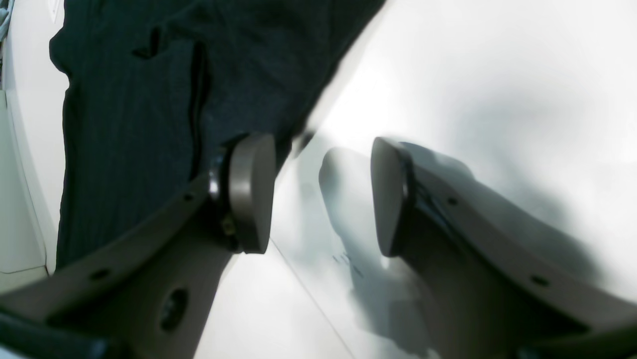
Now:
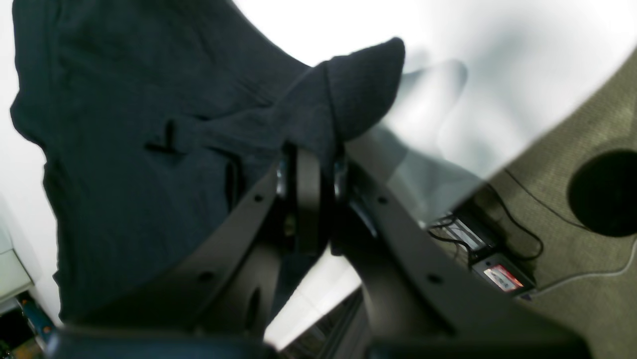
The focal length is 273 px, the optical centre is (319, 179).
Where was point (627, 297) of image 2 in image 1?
out of view
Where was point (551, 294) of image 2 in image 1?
out of view
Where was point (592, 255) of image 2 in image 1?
out of view
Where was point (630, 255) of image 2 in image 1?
out of view
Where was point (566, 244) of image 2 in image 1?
out of view
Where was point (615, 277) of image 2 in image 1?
out of view
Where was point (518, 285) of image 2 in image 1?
out of view
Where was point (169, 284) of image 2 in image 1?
on the gripper
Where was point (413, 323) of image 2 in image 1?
on the gripper
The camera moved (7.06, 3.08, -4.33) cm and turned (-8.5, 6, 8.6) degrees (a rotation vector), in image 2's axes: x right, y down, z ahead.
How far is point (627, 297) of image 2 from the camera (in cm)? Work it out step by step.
In image 1: out of view, so can't triangulate
Depth ≈ 68.2 cm
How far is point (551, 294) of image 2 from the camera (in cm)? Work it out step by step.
In image 1: out of view, so can't triangulate
Depth ≈ 76.5 cm
